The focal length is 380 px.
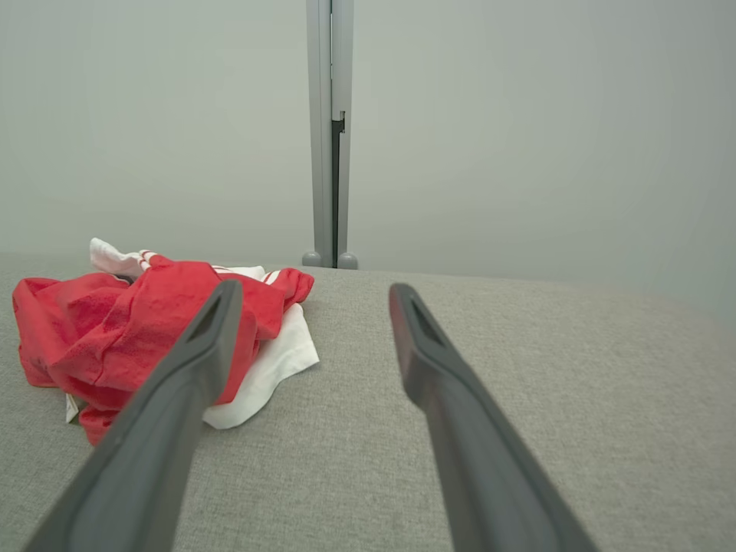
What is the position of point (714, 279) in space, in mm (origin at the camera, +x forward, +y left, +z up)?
(694, -588, -6)

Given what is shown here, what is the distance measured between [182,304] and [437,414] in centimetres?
15.1

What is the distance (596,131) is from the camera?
595mm

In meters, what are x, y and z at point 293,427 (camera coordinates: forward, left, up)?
(0.232, 0.047, -0.095)

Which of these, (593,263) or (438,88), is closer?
(438,88)

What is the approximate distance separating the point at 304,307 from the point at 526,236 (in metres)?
0.477

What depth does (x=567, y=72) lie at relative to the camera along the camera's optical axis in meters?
0.559

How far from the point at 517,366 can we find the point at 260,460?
0.648ft

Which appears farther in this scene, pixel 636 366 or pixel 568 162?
pixel 568 162

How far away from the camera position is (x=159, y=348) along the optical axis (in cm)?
17.6

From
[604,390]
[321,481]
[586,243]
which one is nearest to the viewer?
[321,481]

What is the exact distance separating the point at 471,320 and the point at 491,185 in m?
0.364

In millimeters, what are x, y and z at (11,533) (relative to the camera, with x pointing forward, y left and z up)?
(163, 180, -132)

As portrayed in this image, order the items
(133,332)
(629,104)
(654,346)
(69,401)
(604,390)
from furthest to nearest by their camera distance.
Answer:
(629,104) → (654,346) → (604,390) → (69,401) → (133,332)

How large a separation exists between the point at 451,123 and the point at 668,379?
1.456 ft

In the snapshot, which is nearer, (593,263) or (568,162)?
(568,162)

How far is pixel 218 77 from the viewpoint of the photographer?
0.577 metres

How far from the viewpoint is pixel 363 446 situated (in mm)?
225

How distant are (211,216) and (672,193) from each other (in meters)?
0.776

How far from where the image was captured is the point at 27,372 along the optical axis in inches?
9.21

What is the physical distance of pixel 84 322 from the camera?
0.595ft

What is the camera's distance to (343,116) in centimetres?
60.3

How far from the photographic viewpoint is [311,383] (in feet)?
0.865
